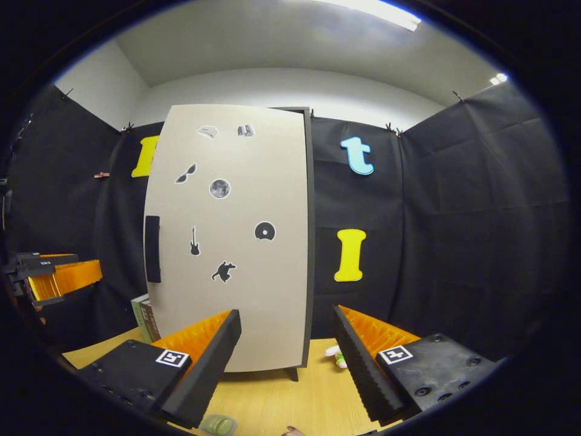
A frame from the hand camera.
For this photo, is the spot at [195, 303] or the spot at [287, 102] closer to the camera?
The spot at [195, 303]
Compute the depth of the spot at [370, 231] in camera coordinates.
0.957 m
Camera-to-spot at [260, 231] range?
0.368 m
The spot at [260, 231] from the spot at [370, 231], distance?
0.761 m
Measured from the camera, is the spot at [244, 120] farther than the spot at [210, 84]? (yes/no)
No
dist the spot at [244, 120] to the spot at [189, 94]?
1.156 m
